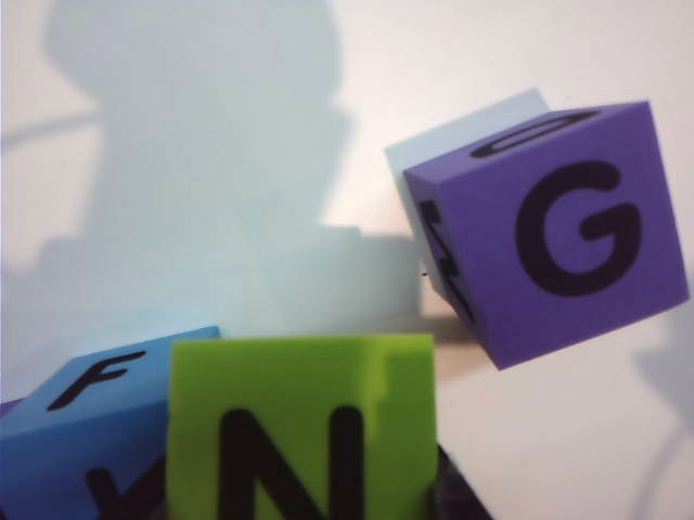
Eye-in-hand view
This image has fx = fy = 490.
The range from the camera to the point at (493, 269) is 12 cm.
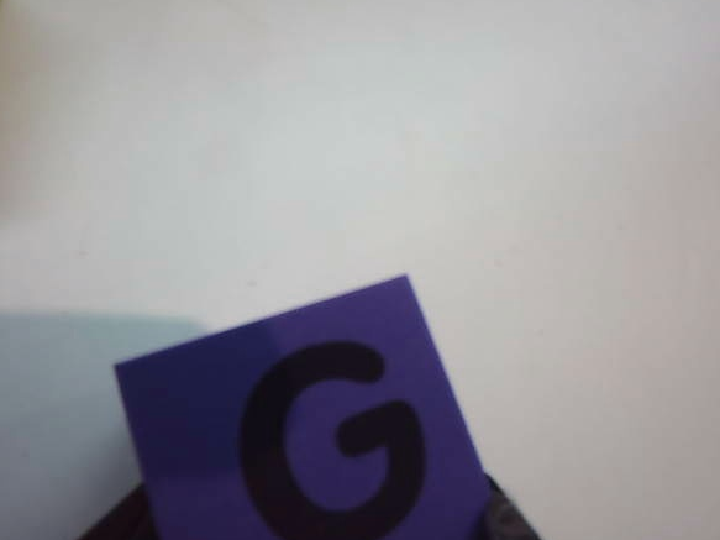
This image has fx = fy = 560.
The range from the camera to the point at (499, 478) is 14 cm.
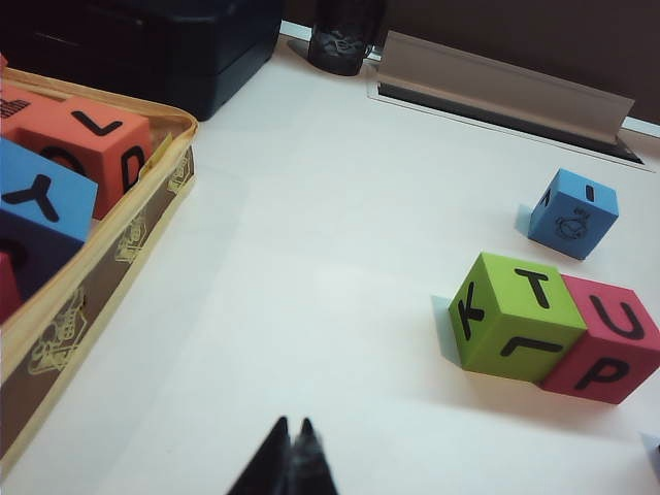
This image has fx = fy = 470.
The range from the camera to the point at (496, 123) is 62 cm.
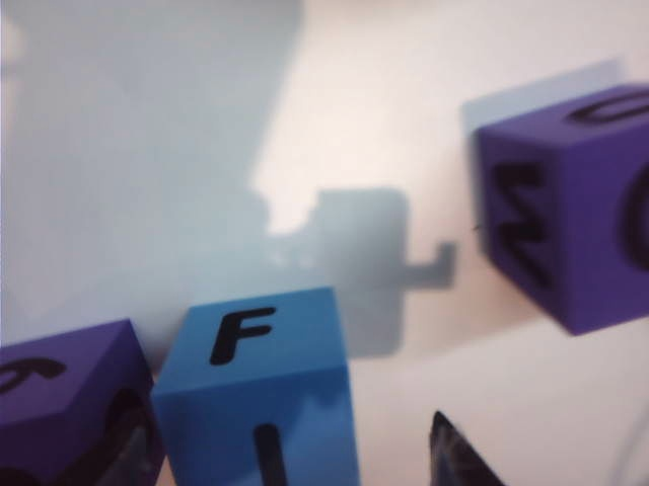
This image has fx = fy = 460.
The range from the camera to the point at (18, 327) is 16 cm.
